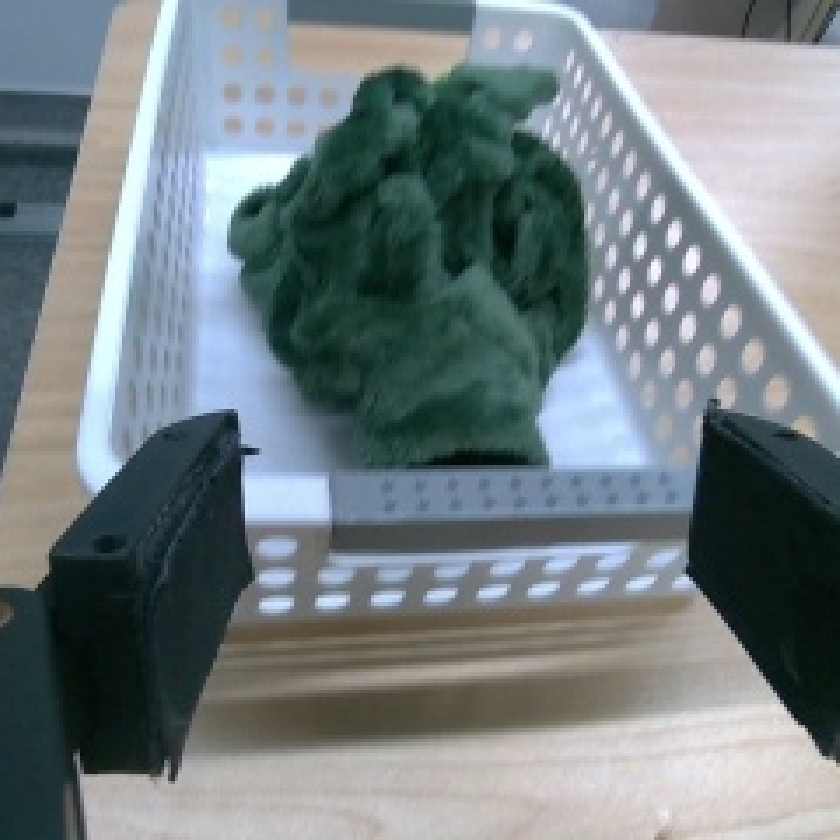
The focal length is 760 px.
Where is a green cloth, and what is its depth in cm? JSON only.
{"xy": [421, 264], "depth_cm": 19.9}
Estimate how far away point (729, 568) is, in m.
0.09
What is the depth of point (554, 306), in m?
0.28
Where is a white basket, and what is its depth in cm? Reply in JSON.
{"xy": [474, 509], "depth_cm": 14.5}
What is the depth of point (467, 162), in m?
0.20
